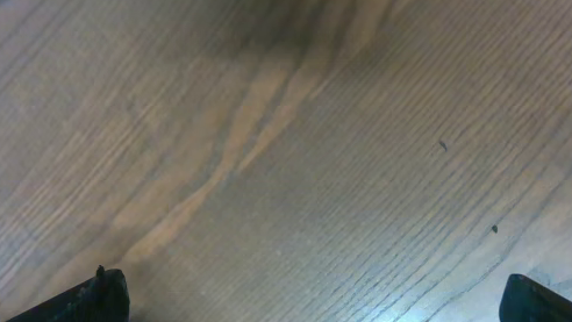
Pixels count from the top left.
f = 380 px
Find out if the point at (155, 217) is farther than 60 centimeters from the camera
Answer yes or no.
no
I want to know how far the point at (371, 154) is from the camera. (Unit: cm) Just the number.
25
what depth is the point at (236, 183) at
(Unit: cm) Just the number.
28
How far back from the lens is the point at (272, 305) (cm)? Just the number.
27
